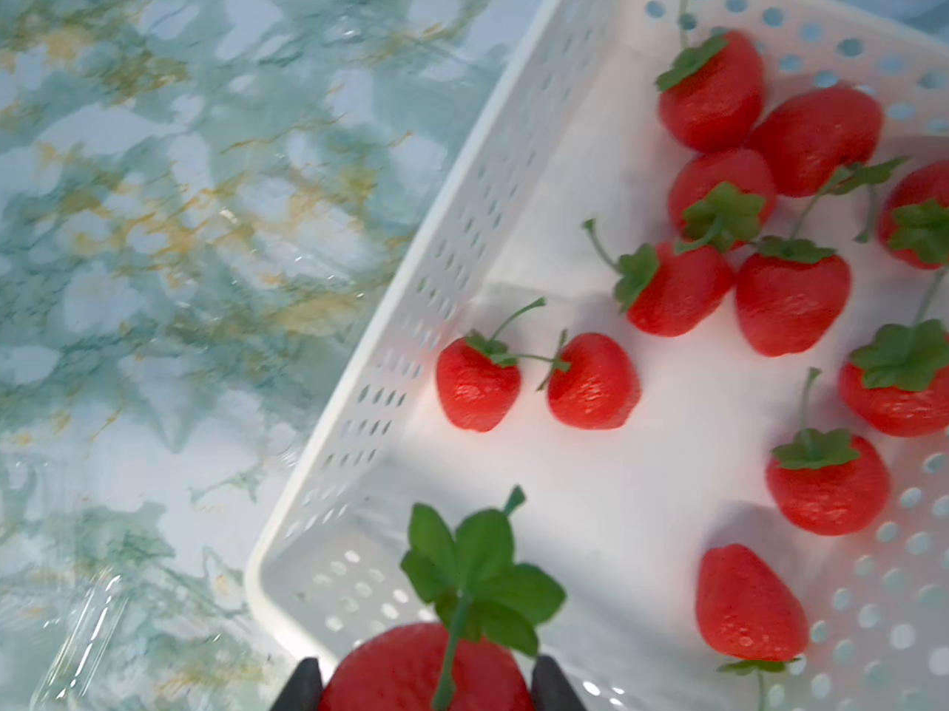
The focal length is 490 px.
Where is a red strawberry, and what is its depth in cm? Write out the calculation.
Position in the image: (819, 131)
Endpoints: (794, 96), (839, 166)
Size in pixels = sqrt((839 - 794)^2 + (166 - 96)^2) = 83 px
Actual size: about 3.1 cm
Distance = focal length * actual size / size in pixels = 490 * 3.1 / 83 = 18.3 cm
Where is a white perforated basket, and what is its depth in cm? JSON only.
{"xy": [938, 599], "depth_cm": 16.1}
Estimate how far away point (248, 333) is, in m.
0.279
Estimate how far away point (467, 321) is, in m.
0.250
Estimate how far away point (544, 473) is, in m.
0.241
